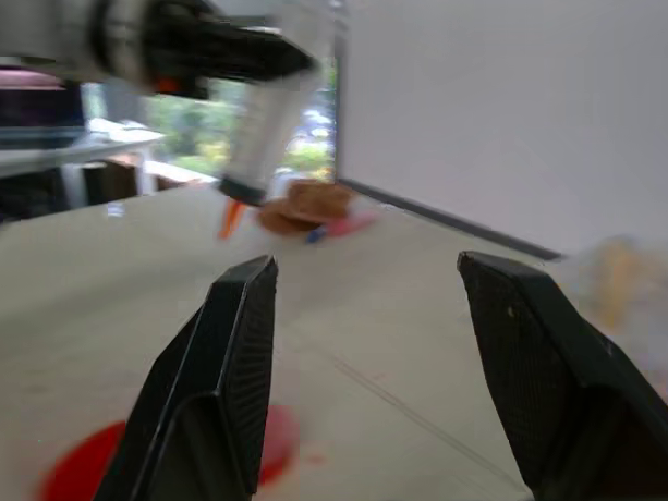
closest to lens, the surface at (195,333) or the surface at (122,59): the surface at (195,333)
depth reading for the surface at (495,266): 85 millimeters
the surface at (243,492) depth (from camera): 67 millimeters
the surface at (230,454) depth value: 65 millimeters
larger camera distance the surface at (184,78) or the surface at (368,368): the surface at (368,368)
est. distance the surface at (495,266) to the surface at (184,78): 235 millimeters
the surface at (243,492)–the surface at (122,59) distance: 258 millimeters
